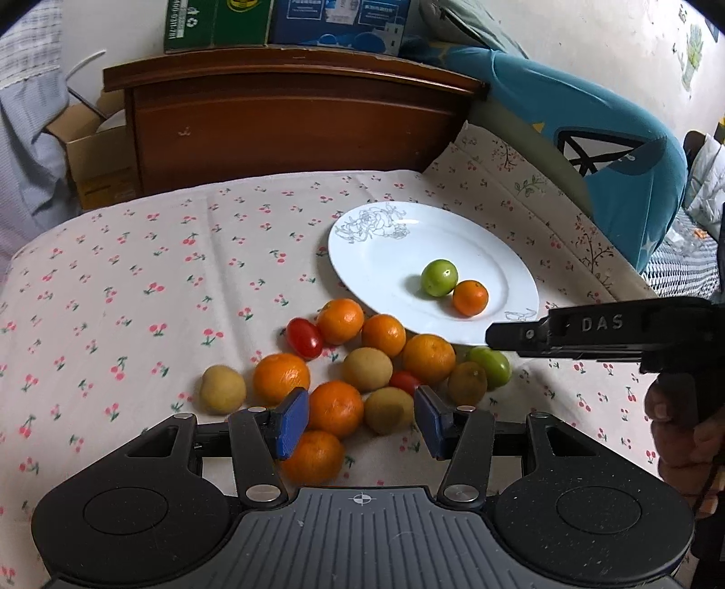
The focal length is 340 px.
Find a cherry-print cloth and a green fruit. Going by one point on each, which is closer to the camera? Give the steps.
Cherry-print cloth: at (122, 303), depth ≈ 21.8 cm
Green fruit: at (439, 279), depth ≈ 26.8 cm
Depths: 21.8 < 26.8
Closer: cherry-print cloth
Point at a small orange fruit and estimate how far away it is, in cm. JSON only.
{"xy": [277, 373], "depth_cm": 18.2}
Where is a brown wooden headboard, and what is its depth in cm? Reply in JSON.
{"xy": [215, 115], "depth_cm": 31.4}
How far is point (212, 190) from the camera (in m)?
0.34
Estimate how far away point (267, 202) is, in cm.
34.3
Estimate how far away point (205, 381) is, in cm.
17.3
